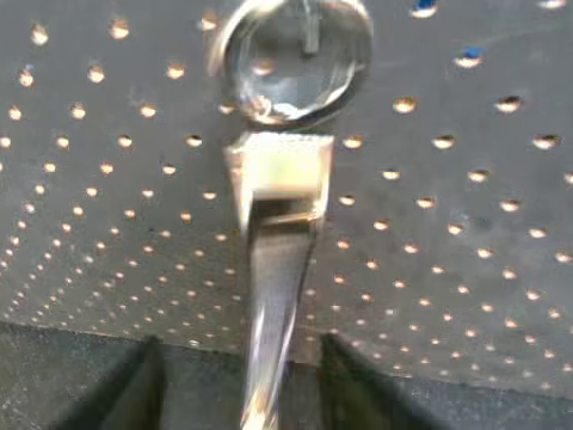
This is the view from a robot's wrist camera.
The pegboard located at (2, 179) sits 0.138 m from the gripper's fingertips.
The planar move that aligns the end effector with the hook located at (308, 28) is 0.019 m to the right and 0.074 m up.
The approach-axis offset between the TCP and the hook located at (308, 28) is 0.042 m.
